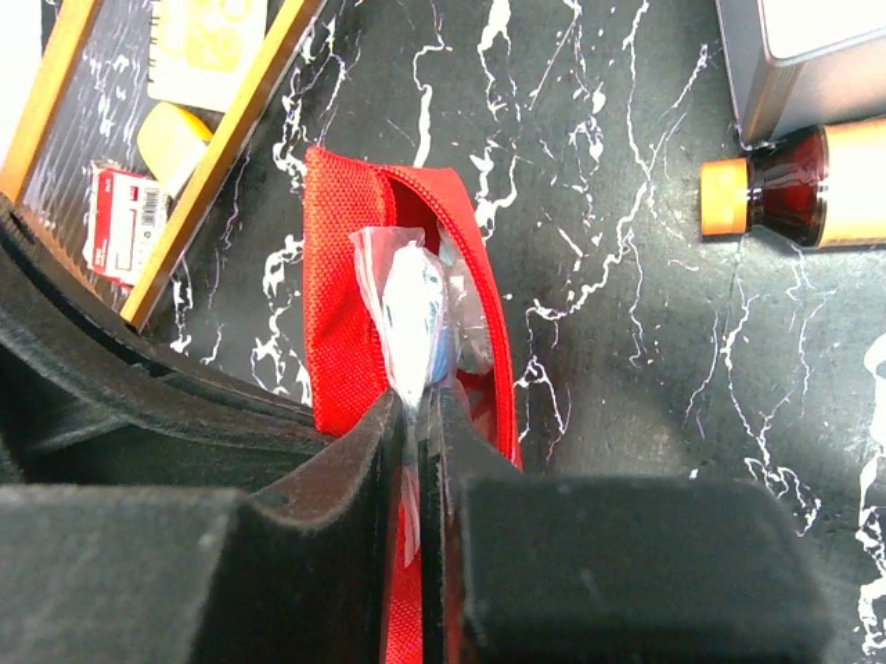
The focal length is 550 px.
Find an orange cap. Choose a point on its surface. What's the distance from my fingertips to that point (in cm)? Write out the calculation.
Where the fingertips would meet: pixel (414, 398), depth ≈ 14.9 cm
Orange cap: pixel (724, 179), depth ≈ 20.4 cm
Ahead = object depth − fingertip depth = 20.4 − 14.9 = 5.5 cm
Right of the fingertips ≈ 11.4 cm
Down from the fingertips ≈ -7.6 cm
Total distance = √(ahead² + right² + down²) = √(5.5² + 11.4² + (-7.6)²) = 14.8 cm
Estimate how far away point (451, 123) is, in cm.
28.5
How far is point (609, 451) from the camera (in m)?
0.27
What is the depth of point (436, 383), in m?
0.14
